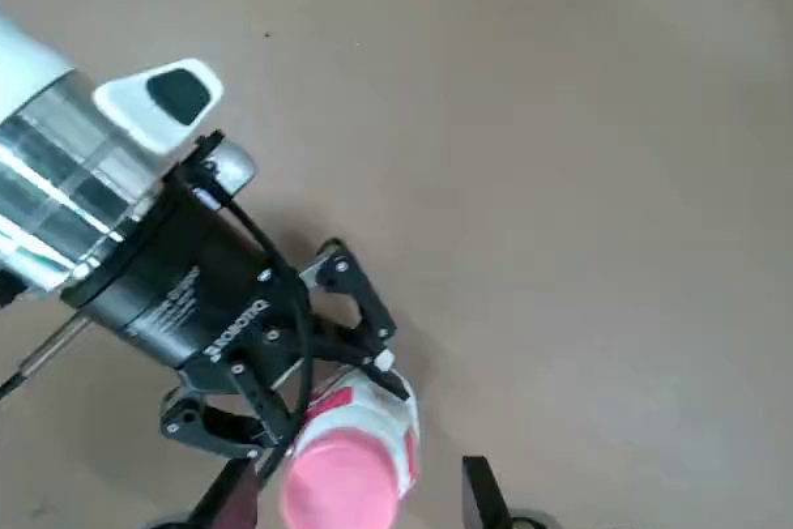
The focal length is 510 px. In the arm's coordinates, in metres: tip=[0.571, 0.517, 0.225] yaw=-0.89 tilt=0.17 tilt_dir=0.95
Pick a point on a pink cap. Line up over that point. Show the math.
Pink cap: pixel (342, 491)
Going straight down, the gripper lands at: (362, 472)
Offset right in the image ≈ -0.005 m
Offset up in the image ≈ -0.003 m
Image right, in the arm's axes = (cos(yaw), sin(yaw)) = (cos(-0.89), sin(-0.89)) = (0.629, -0.777)
Image up, in the arm's axes = (-sin(yaw), cos(yaw)) = (0.777, 0.629)
Move = offset right × image right + offset up × image up = -0.005 × (0.629, -0.777) + (-0.003) × (0.777, 0.629) = (-0.005, 0.002) m
New position = tip + move = (0.571, 0.517) + (-0.005, 0.002) = (0.566, 0.519) m
Length of the move = √((-0.005)² + 0.002²) = 0.005 m
Lined up already (within 0.02 m)? 0.005 < 0.02, so yes
